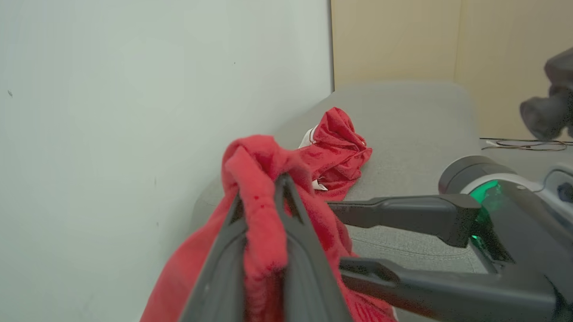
Under 200 cm from the camera, point [490, 40]?
Yep.
Under 77 cm from the camera, point [412, 5]?
Nope.
Under 60 cm from the camera, point [47, 263]?
Yep.
Under 40 cm from the camera, point [276, 34]?
Nope.
